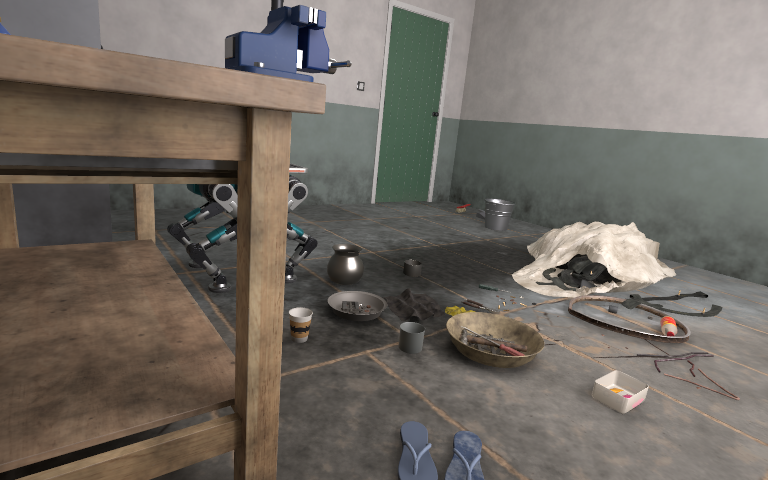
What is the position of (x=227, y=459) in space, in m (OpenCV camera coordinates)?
(-0.382, 0.536, 1.071)

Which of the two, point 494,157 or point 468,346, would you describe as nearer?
point 468,346

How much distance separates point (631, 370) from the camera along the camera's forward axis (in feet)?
5.591

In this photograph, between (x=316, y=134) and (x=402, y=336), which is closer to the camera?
(x=402, y=336)

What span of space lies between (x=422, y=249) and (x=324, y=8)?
2.448 meters

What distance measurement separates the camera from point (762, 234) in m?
3.080

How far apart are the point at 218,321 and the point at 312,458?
85.6 cm

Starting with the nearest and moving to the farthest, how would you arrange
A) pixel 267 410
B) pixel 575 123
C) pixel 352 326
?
pixel 267 410
pixel 352 326
pixel 575 123

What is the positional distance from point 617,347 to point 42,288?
214.5 cm

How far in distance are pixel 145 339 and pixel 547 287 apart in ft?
7.061

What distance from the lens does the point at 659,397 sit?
1.534 meters

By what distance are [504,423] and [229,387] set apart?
81.7 centimetres

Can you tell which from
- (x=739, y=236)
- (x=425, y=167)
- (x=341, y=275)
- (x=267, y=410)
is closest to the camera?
(x=267, y=410)

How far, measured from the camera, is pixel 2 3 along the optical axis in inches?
70.63

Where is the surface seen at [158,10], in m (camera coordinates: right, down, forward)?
(-1.663, -1.693, 3.233)

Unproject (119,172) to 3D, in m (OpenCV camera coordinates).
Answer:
(-0.437, -0.112, 0.724)

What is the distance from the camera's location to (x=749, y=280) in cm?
315.7

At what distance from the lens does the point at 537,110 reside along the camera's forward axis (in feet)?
14.538

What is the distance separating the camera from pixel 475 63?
502.7 cm

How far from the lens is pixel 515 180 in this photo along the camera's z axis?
4.704 m

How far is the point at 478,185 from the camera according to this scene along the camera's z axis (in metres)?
5.121

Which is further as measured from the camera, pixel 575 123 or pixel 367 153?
pixel 367 153

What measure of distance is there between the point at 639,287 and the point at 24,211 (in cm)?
327.7
